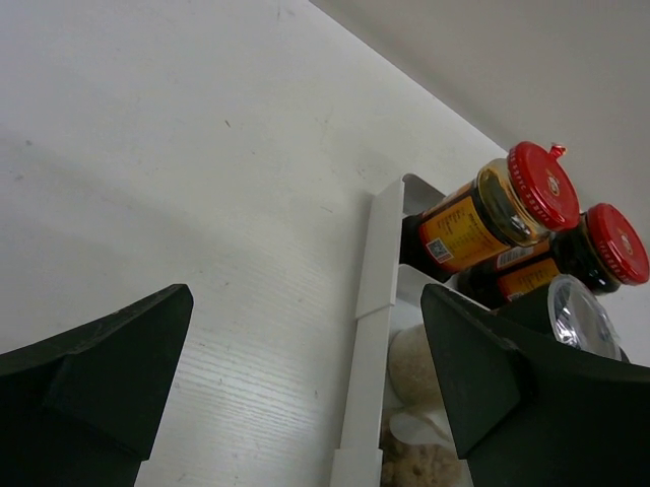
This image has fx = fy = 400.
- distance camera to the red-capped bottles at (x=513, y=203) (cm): 25
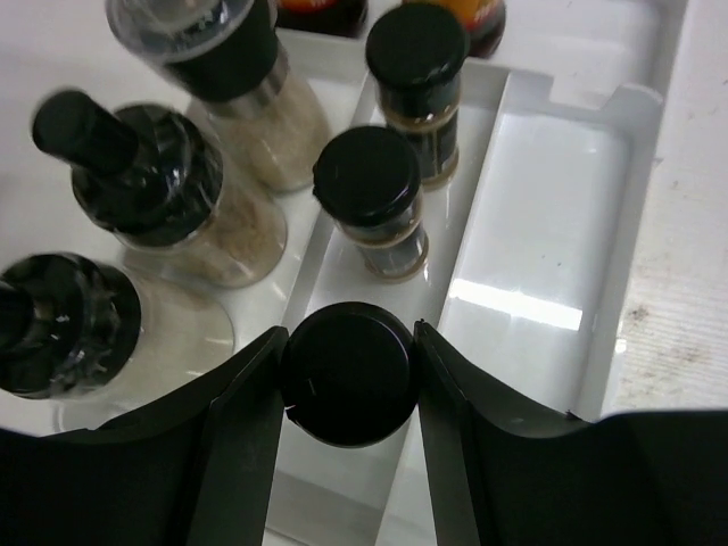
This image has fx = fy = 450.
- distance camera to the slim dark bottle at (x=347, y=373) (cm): 12
